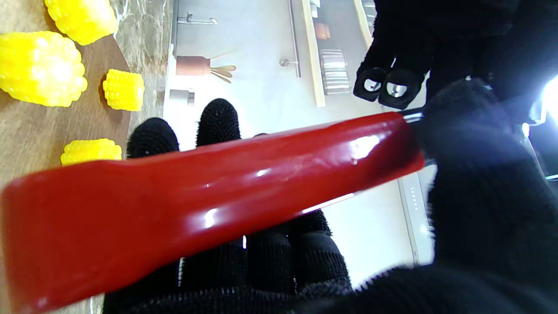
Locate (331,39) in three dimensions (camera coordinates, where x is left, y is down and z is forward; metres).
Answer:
(-0.216, -0.421, 0.855)

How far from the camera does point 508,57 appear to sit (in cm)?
14.6

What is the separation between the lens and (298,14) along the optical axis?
87.2 cm

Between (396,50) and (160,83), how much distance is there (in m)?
0.516

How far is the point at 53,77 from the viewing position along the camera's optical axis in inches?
6.16

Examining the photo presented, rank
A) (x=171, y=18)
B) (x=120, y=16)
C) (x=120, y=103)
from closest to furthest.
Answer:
(x=120, y=103), (x=120, y=16), (x=171, y=18)

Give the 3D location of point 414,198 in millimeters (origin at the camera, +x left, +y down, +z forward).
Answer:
(-425, 125, 701)

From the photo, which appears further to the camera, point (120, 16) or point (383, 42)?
point (120, 16)

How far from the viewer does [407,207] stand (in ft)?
2.264

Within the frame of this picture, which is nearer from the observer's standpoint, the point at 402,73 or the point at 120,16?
the point at 402,73

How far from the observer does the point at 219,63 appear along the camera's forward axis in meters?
0.762

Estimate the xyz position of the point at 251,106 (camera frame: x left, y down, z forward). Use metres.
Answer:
(0.060, -0.151, 0.730)

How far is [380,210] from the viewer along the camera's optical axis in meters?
0.680

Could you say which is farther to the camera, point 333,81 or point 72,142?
point 333,81

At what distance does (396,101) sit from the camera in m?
0.185

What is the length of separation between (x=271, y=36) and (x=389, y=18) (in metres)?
0.731

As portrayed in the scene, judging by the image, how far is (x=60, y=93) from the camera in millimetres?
163

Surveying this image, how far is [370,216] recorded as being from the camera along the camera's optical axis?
26.40 inches

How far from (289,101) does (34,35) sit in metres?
0.648

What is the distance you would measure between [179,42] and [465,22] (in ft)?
2.612

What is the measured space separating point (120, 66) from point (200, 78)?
43.1 centimetres

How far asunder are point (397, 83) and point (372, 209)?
577 millimetres

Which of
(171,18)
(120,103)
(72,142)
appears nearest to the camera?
(72,142)
